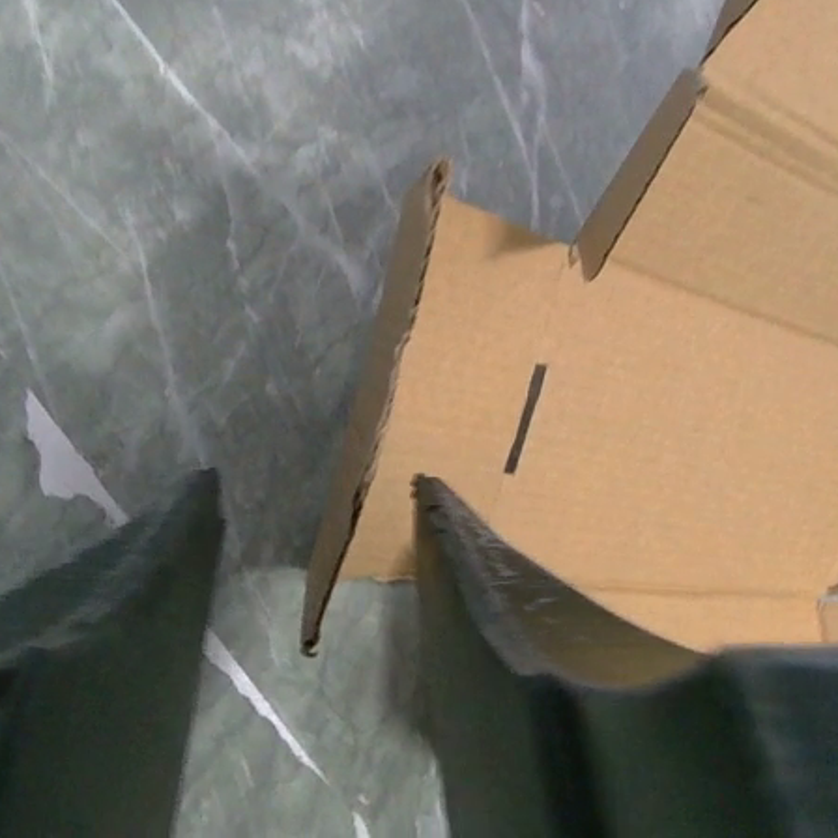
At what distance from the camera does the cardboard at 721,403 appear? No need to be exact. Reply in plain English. The depth is 24 cm.
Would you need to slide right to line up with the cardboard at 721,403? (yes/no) Yes.
